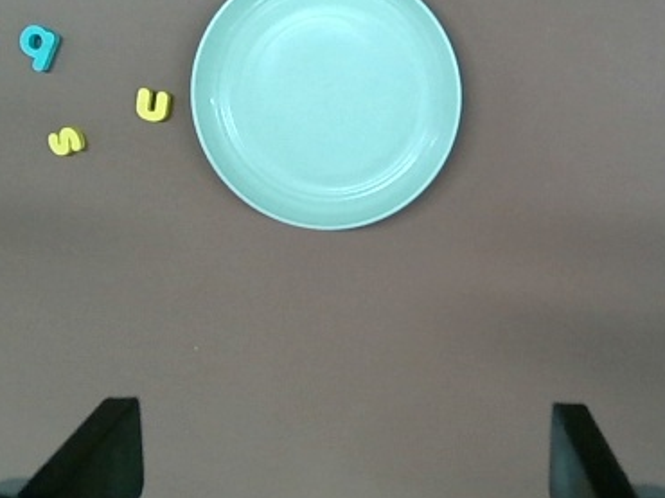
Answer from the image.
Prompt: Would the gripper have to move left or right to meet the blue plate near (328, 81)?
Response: left

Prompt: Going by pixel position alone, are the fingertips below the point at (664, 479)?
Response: no

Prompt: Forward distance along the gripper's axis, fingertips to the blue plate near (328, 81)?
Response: 37.8 centimetres

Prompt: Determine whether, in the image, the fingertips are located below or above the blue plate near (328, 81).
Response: below

